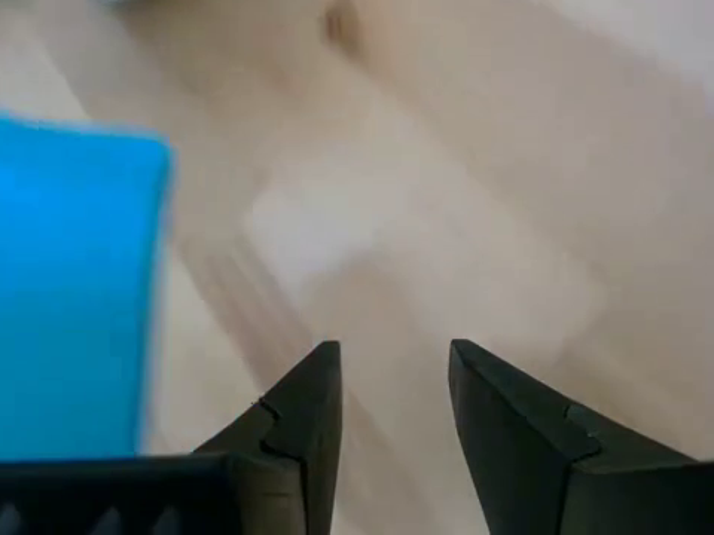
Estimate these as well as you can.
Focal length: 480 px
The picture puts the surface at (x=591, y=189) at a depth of 118 mm.
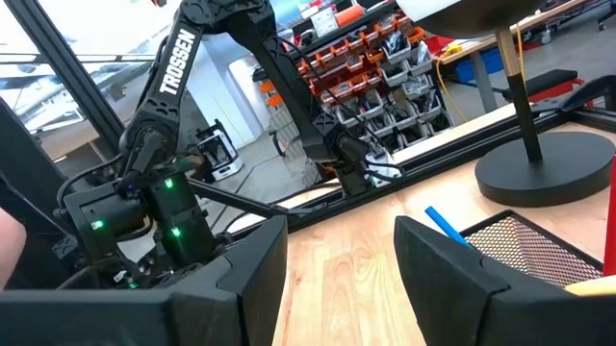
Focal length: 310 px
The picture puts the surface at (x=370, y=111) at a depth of 2117 mm.
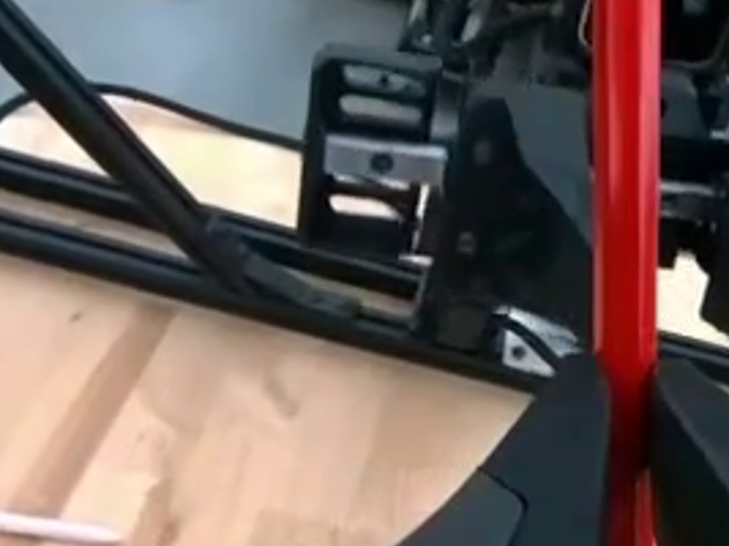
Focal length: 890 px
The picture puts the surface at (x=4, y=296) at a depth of 583 mm.
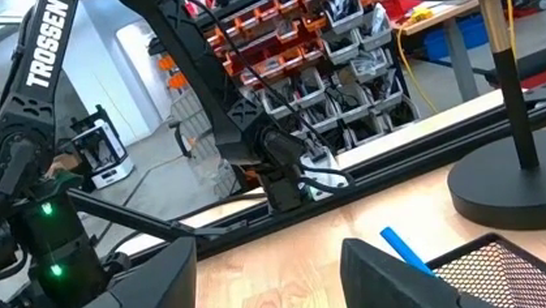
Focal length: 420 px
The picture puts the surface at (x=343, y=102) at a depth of 2286 mm.
